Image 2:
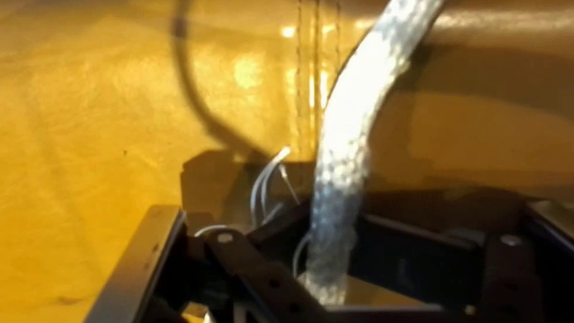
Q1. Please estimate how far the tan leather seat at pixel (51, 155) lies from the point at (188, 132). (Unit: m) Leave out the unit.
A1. 0.056

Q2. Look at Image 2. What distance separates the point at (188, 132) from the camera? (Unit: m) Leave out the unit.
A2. 0.153

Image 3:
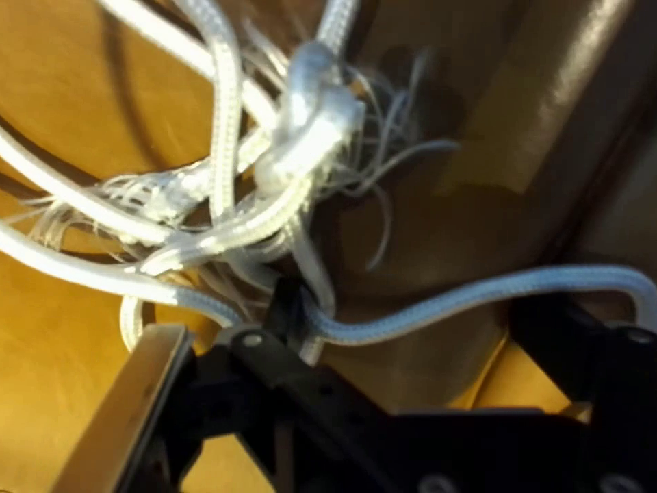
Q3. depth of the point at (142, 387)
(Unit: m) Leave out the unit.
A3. 0.096

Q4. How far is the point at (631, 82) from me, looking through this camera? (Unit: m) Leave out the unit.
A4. 0.123

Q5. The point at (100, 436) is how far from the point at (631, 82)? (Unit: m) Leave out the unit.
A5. 0.138

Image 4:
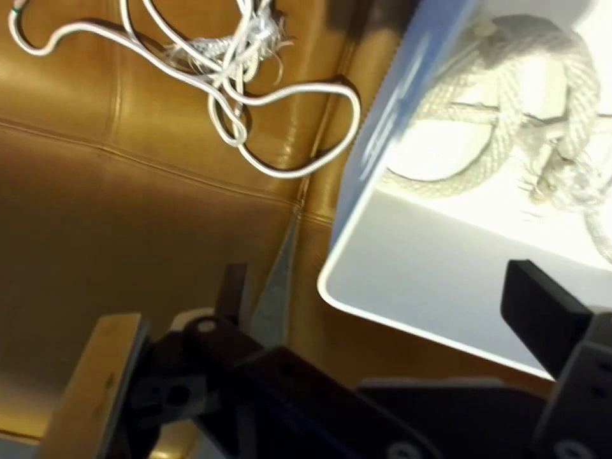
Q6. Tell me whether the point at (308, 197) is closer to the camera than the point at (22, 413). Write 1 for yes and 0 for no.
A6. 0

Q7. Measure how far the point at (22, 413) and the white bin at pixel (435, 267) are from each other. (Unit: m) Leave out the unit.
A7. 0.355

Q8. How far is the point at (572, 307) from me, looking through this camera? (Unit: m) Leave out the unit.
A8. 0.125

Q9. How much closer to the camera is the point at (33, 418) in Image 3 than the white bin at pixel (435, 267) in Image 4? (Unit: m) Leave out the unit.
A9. 0.251

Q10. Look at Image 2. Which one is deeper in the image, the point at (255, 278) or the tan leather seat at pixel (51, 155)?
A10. tan leather seat at pixel (51, 155)

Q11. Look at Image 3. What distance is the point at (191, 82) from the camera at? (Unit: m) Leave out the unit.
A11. 0.133

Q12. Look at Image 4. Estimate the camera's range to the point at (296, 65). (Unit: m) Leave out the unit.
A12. 0.405

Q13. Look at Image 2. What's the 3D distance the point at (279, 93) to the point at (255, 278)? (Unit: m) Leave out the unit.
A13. 0.070

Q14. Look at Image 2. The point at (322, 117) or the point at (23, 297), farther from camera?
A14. point at (23, 297)

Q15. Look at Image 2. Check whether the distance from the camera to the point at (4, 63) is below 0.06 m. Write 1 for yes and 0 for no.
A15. 0

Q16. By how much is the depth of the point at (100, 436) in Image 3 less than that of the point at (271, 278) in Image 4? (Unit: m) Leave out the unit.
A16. 0.358

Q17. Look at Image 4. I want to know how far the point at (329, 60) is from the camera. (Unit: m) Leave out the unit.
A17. 0.398

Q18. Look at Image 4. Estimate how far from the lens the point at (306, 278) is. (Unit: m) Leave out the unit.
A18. 0.460

